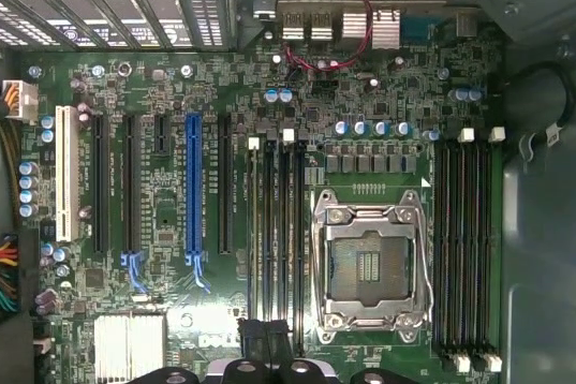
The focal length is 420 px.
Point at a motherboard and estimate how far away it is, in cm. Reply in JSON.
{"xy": [212, 190], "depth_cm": 28.2}
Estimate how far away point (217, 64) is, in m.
0.281
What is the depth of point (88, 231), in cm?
28.1
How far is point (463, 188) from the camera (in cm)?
28.2
